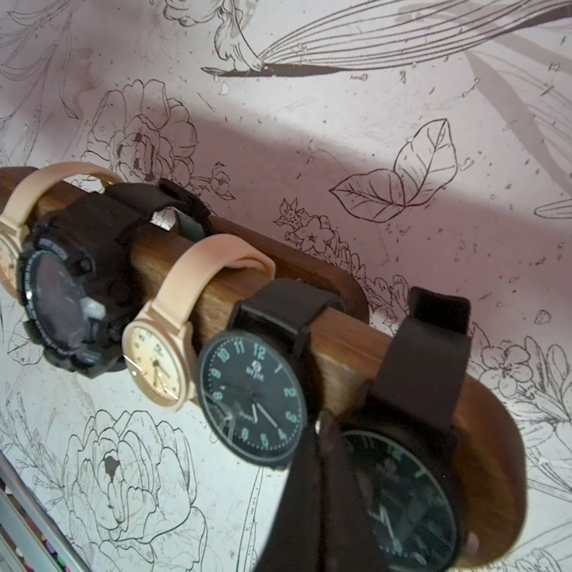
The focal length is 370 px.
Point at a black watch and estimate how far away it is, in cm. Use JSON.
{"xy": [81, 298], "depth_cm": 12.6}
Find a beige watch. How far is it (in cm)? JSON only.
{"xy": [158, 335], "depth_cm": 12.0}
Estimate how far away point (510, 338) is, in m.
0.165
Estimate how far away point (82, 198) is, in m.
0.141
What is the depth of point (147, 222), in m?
0.142
